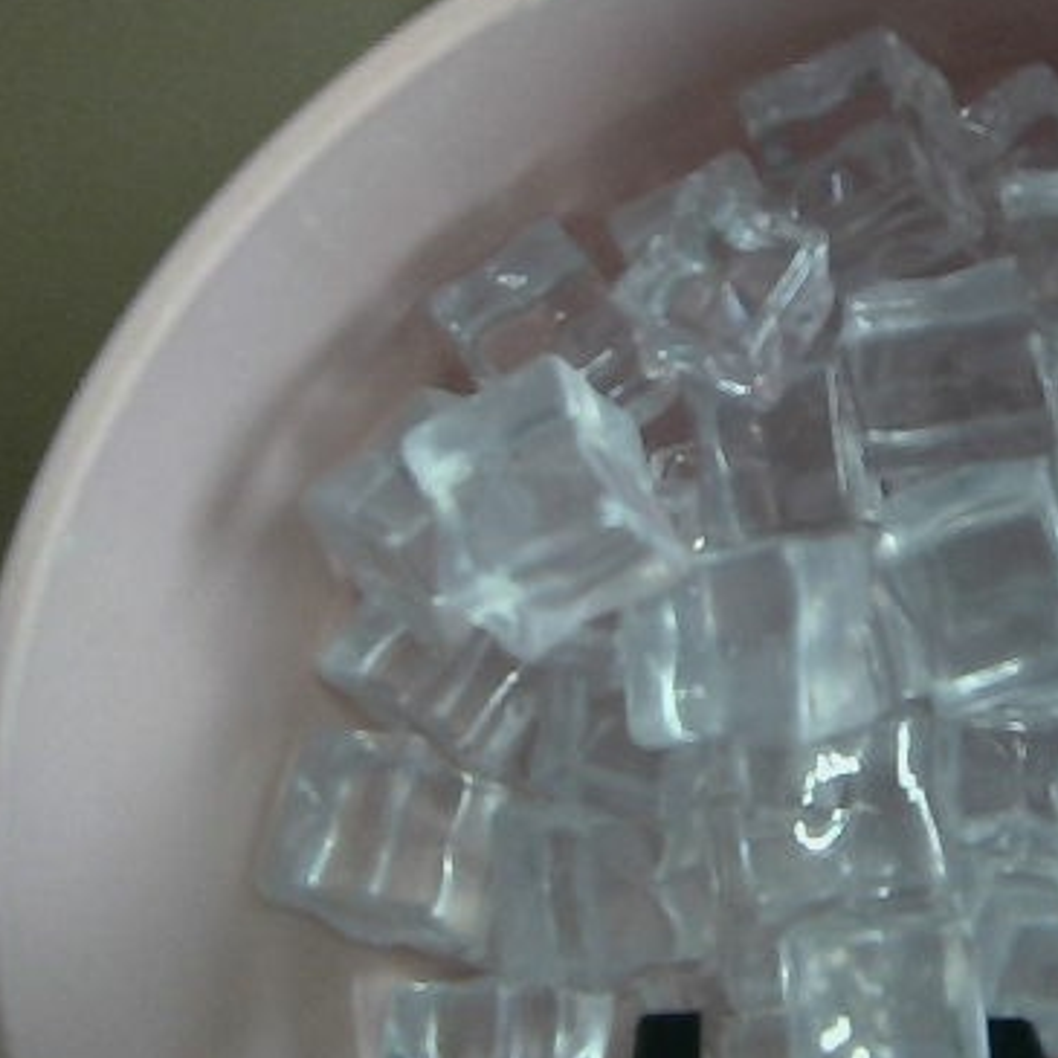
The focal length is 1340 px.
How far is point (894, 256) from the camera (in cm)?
16.1
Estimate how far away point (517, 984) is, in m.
0.174
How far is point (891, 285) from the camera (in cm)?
16.1
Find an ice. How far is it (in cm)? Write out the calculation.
Pixel: (531, 473)
Endpoints: (477, 395), (589, 618)
Apparent size = √((589 - 477)² + (618 - 395)²) = 250 px
Actual size ≈ 2.8 cm
Distance = focal length · actual size / apparent size = 1340 · 2.8 / 250 = 15.0 cm
